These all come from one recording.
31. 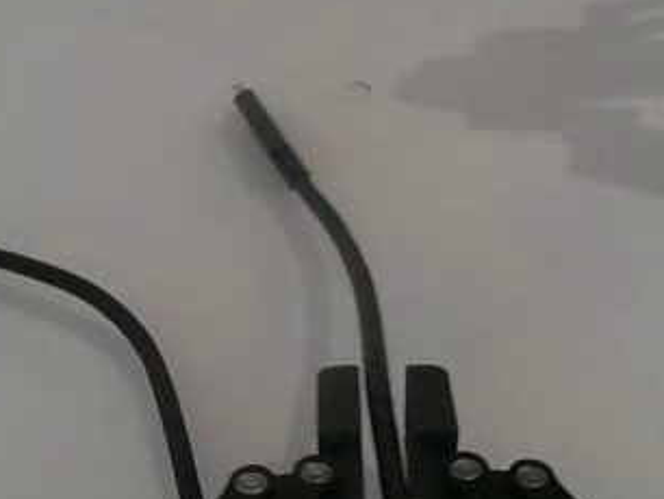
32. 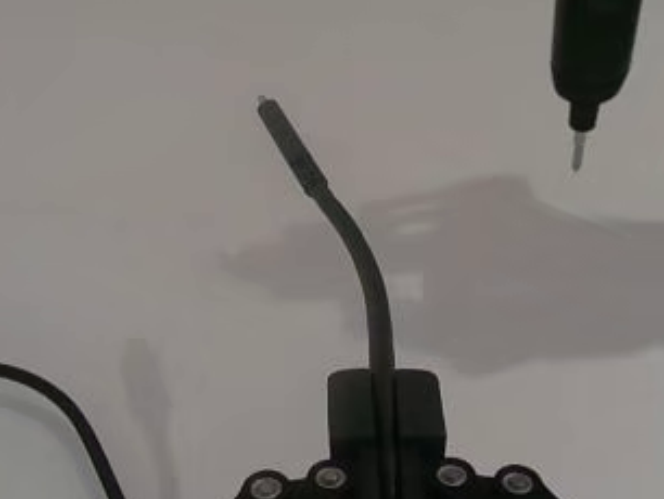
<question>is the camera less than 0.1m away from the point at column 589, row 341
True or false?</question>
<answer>False</answer>
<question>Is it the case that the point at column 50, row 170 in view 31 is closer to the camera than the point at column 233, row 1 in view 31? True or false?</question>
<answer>True</answer>
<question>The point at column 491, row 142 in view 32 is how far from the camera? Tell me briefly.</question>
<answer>Close to 0.405m.</answer>
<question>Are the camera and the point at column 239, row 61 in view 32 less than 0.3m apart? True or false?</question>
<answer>False</answer>
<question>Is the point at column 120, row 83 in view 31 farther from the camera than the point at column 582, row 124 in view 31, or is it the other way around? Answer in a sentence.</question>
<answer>The point at column 120, row 83 in view 31 is the farther one.</answer>
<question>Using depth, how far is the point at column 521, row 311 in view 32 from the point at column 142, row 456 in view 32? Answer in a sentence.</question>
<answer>They're about 0.151m apart.</answer>
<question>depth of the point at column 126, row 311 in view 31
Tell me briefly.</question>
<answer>0.215m or so.</answer>
